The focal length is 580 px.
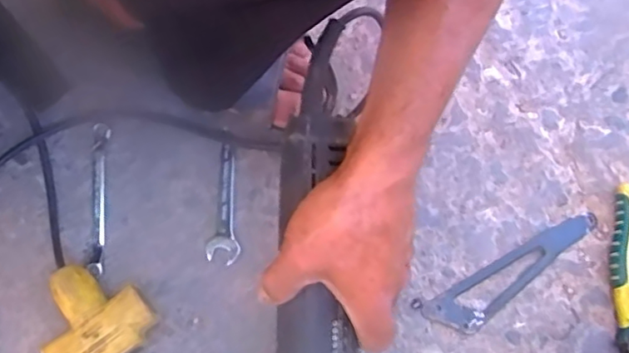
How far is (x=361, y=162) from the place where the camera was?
0.338 m

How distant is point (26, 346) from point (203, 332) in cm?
14.6

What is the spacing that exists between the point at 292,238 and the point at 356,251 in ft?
0.131

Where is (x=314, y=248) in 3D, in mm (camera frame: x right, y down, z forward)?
(0, 43, 346)

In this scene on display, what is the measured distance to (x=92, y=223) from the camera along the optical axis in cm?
50.2

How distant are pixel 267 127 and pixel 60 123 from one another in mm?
188

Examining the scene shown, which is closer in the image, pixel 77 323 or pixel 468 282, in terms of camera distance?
pixel 77 323

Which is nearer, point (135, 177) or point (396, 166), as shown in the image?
point (396, 166)

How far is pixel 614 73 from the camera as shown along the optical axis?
0.561 metres

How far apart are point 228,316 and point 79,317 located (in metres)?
0.117

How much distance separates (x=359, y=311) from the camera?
36.3 cm

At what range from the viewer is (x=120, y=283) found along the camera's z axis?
0.489 metres

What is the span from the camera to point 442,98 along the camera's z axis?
1.094 feet

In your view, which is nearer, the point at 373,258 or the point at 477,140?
the point at 373,258

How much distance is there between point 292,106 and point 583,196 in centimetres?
27.9

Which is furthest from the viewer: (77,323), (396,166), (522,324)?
(522,324)

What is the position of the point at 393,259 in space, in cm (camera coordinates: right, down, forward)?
(4.9, 5.2, 35.7)

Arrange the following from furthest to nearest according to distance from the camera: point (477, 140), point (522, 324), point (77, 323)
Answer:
point (477, 140), point (522, 324), point (77, 323)

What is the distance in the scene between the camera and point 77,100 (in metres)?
0.525

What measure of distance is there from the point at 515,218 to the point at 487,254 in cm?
4.3

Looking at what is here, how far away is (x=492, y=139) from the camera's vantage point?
0.540 meters

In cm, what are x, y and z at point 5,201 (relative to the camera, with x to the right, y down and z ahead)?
(-27.2, 2.2, 50.8)

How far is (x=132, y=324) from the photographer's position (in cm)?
44.7
